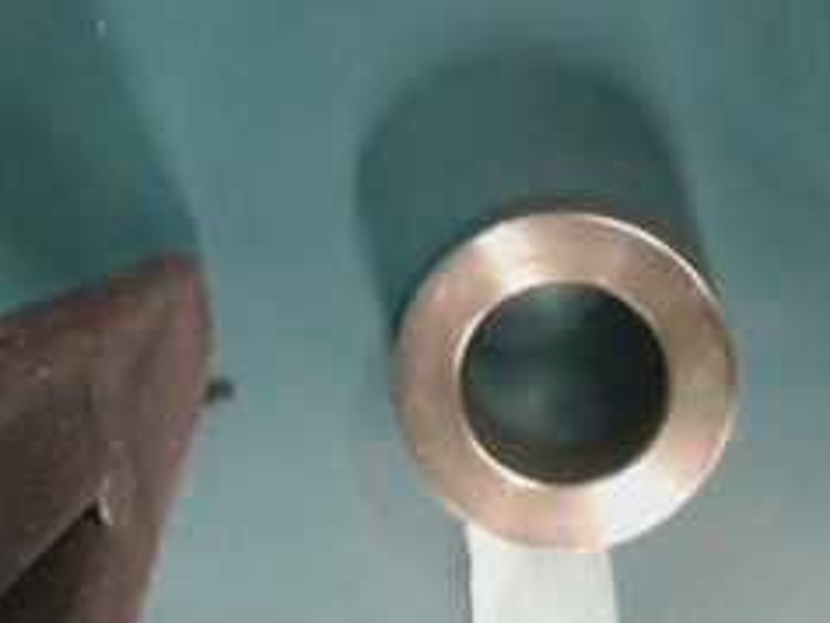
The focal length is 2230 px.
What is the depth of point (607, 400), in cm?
15.4
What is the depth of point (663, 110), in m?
0.159
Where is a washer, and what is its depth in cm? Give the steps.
Pixel: (569, 376)
Opposite edges: (393, 378), (733, 378)
Apparent size = 733 - 393 = 340 px
Real size: about 2.2 cm
Depth = focal length * real size / apparent size = 2230 * 2.2 / 340 = 14.4 cm
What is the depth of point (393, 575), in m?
0.161
